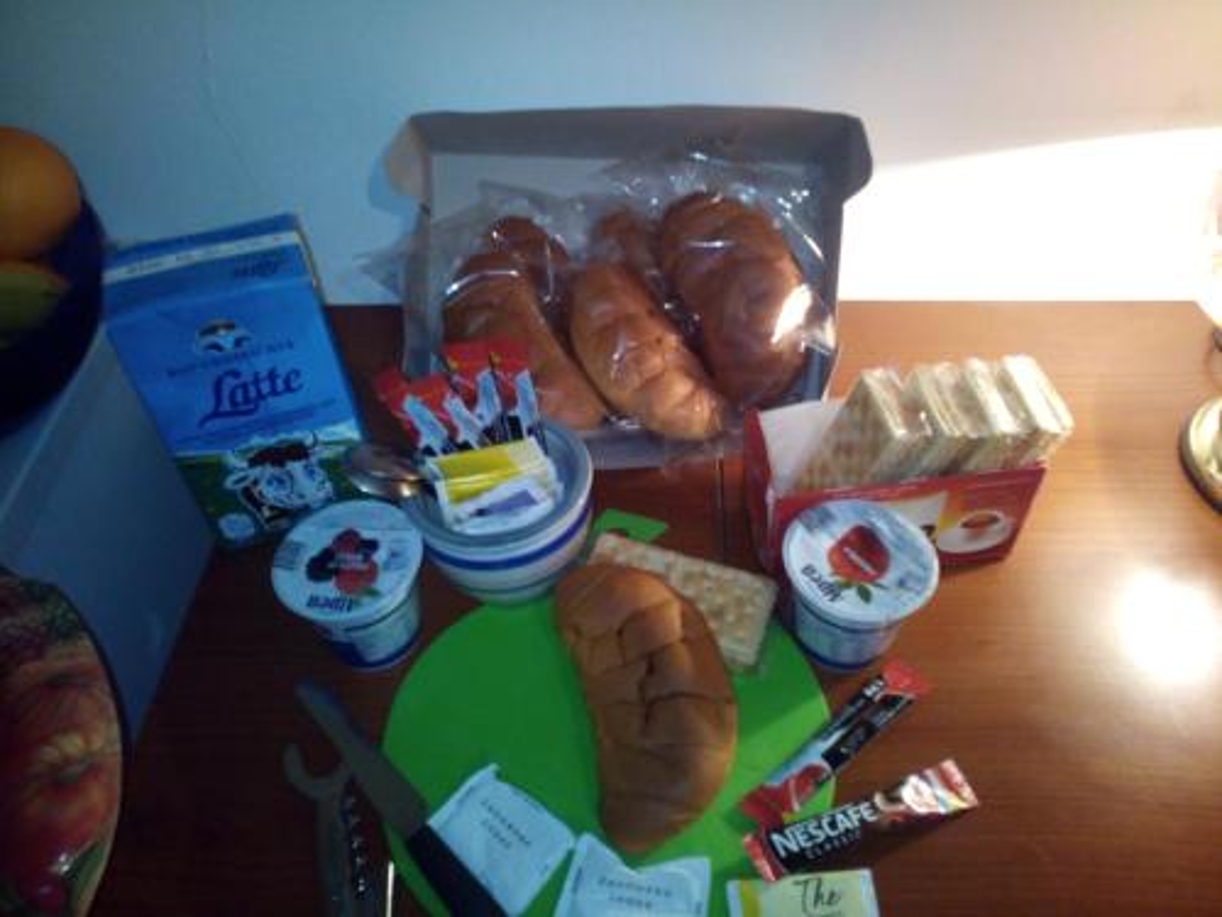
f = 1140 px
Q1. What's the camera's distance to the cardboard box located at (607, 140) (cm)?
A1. Maybe 70.1 cm.

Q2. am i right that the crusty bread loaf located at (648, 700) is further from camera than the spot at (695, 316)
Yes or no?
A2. No.

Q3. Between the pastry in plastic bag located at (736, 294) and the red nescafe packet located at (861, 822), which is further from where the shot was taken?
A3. The pastry in plastic bag, I'd say.

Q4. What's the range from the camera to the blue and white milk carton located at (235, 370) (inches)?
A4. Looks like 22.8 in.

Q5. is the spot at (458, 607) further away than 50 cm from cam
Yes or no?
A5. Yes.

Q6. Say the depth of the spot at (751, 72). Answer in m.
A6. 0.664 m, roughly.

